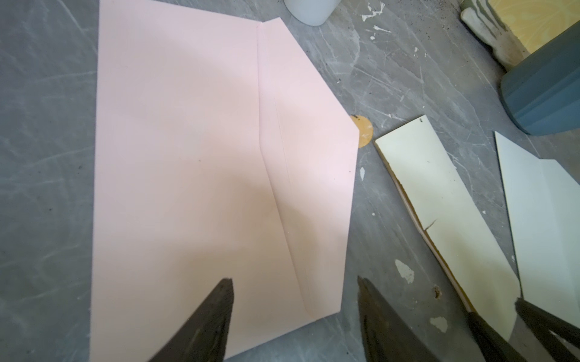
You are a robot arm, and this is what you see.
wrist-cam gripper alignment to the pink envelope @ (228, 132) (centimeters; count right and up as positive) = [-4.4, 5.0]
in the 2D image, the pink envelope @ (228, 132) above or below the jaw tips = above
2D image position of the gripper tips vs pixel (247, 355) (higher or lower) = higher
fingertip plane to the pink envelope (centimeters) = 7.5
